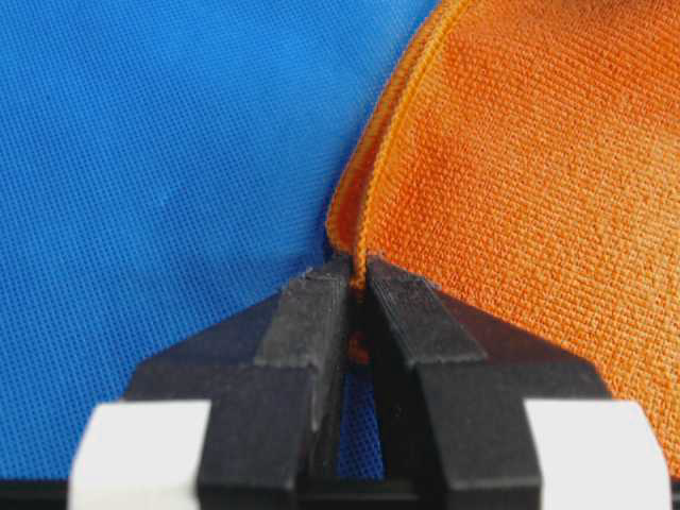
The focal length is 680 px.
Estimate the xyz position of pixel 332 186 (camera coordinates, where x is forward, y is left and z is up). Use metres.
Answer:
(0.176, -0.001, 0.017)

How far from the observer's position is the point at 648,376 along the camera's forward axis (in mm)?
167

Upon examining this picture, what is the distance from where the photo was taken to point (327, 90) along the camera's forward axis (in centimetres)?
18.4

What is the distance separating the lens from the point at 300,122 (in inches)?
7.10

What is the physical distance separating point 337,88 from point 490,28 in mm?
46

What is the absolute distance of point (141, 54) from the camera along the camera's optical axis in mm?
188

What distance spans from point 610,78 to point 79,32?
14.8 centimetres

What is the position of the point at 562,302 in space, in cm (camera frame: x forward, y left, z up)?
(17.1, -5.9, -1.3)

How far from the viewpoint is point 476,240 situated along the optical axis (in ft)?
0.573

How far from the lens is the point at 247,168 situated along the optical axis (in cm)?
17.6

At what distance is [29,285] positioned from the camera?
16.5cm

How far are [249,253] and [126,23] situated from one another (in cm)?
7.9

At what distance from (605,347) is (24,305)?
0.143 m

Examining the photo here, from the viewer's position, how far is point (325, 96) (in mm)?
183

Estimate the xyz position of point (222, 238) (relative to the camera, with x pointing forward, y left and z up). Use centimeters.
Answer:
(16.9, 2.6, 0.3)

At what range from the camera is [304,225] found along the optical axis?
6.77 inches

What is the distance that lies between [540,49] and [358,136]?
5.6cm

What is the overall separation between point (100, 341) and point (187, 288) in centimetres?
2.4
